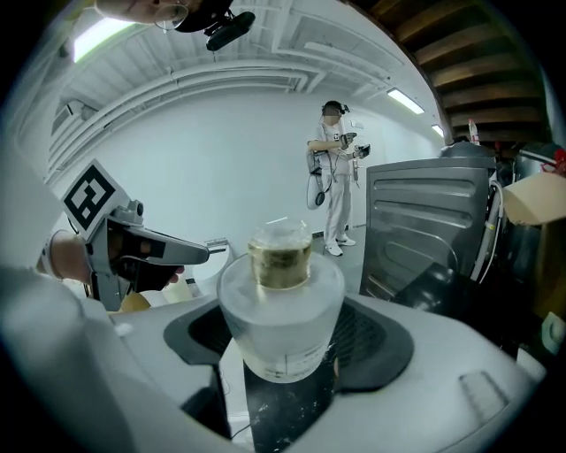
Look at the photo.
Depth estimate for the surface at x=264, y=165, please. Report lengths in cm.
Close to 162.0 cm.
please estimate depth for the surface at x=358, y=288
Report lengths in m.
The surface at x=358, y=288 sits about 0.915 m away.
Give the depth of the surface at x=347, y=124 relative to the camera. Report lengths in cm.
Approximately 177.2 cm.
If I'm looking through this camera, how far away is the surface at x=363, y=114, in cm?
The depth is 180.2 cm.
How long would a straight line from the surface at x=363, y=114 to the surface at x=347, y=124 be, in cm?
Best guess: 55.4 cm.
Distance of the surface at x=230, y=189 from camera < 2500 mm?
yes
